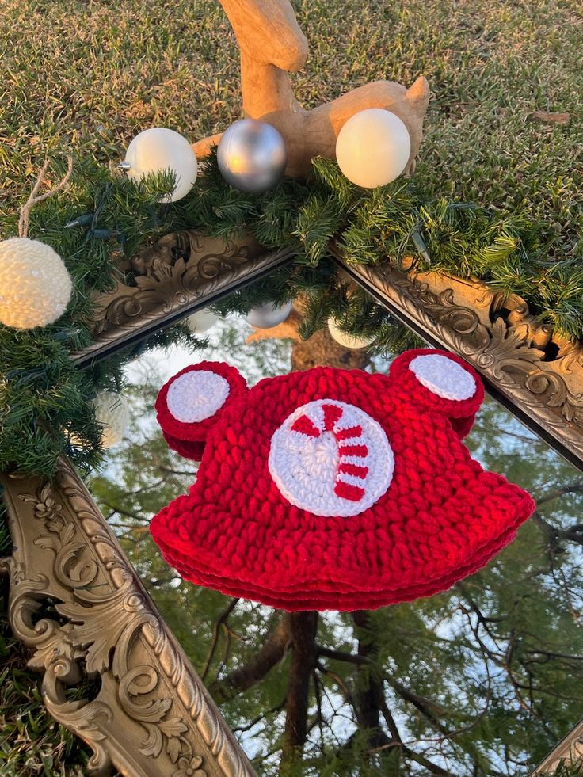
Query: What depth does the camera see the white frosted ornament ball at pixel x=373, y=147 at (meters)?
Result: 1.050m
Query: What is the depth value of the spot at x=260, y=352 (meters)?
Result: 1.096m
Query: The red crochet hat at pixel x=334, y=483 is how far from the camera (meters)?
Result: 0.933m
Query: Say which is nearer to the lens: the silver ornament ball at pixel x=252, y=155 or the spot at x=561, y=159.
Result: the silver ornament ball at pixel x=252, y=155
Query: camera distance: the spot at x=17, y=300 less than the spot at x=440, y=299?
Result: yep
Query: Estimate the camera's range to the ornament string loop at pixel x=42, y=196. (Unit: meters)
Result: 0.979m
